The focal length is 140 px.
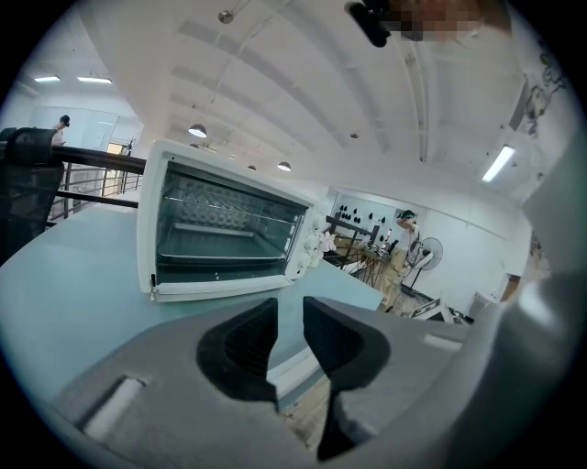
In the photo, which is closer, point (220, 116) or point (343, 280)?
point (343, 280)

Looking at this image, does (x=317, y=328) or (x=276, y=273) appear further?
(x=276, y=273)

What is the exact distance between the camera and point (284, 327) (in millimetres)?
244

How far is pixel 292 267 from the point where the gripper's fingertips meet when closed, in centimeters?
29.2

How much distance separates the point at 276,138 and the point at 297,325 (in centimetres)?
566.5

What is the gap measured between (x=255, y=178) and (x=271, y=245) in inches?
9.99

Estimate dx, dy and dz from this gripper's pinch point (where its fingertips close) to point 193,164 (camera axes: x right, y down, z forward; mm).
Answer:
(-153, -151, 56)

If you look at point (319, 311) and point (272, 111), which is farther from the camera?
point (272, 111)

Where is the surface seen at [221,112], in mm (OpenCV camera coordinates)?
(-2236, -3741, 3244)

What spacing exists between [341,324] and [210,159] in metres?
0.245

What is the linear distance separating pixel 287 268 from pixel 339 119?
4185mm

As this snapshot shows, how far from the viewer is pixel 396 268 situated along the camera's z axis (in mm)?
1935

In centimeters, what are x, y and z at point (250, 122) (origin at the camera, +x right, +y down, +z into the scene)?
(-138.3, -360.0, 376.5)

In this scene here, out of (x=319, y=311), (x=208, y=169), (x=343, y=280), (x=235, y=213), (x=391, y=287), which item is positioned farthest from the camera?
(x=391, y=287)

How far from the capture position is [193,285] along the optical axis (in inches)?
8.85

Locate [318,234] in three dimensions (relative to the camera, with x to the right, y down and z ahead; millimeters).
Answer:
(79, 9, 419)

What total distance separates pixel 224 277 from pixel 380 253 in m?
2.185

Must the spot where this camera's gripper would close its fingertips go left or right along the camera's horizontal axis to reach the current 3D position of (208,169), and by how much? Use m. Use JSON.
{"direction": "left", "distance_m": 0.137}

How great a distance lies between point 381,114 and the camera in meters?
2.245

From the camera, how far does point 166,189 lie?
6.69 inches

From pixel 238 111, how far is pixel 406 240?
534.0 centimetres

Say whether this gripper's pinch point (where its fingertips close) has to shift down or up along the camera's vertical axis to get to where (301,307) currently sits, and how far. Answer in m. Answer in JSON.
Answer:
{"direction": "down", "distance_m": 0.142}

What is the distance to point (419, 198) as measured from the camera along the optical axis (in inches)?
117.52

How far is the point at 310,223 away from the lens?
377 millimetres

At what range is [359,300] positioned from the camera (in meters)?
0.438

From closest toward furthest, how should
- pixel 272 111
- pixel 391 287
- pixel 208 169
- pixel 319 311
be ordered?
pixel 319 311 < pixel 208 169 < pixel 391 287 < pixel 272 111

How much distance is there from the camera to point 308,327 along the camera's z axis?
9.5 centimetres
